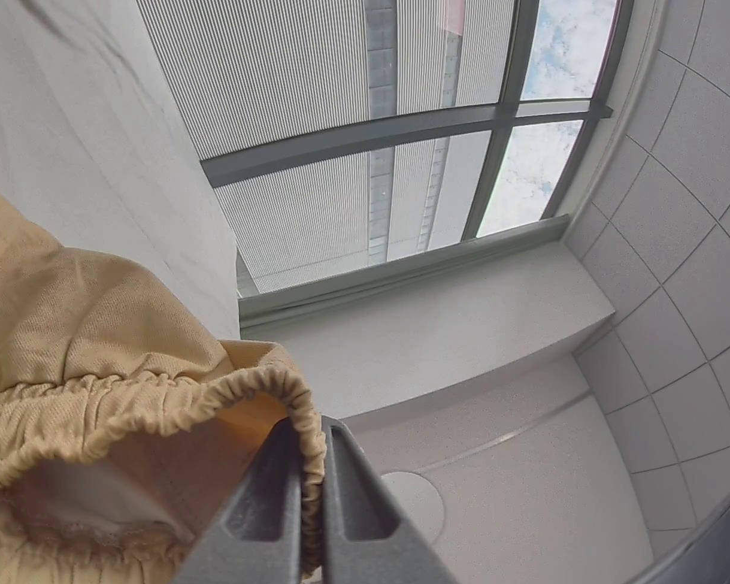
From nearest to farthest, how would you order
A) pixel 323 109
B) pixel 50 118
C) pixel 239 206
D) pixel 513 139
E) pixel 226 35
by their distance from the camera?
pixel 50 118 → pixel 226 35 → pixel 323 109 → pixel 239 206 → pixel 513 139

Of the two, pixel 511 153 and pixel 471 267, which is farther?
pixel 471 267

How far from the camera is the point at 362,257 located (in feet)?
6.71

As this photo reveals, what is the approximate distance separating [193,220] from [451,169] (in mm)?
1422

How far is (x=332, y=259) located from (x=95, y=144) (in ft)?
5.28

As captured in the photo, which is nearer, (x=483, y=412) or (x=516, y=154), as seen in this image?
(x=516, y=154)

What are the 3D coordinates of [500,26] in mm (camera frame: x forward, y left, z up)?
(1137, -712, 1221)

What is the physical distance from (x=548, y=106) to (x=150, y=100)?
6.764 feet

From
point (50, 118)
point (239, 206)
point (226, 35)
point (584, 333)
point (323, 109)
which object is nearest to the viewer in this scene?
point (50, 118)

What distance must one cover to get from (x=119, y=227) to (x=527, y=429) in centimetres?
304.7

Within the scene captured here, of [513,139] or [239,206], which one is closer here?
[239,206]

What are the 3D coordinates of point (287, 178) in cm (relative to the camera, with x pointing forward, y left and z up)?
(136.5, 35.3, 53.5)

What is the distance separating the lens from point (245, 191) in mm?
1334

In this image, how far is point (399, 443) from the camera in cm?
238.9

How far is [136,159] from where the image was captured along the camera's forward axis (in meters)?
0.53

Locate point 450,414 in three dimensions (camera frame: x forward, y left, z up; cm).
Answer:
(251.2, -71.7, -100.7)

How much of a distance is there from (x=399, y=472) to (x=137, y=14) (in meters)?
2.99

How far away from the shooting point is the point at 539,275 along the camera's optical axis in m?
2.39

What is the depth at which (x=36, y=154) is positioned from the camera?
0.23m

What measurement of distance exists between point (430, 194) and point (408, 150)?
380mm

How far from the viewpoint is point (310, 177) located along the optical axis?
4.611 feet

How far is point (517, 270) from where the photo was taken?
2397 mm

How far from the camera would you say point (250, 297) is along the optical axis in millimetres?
1896
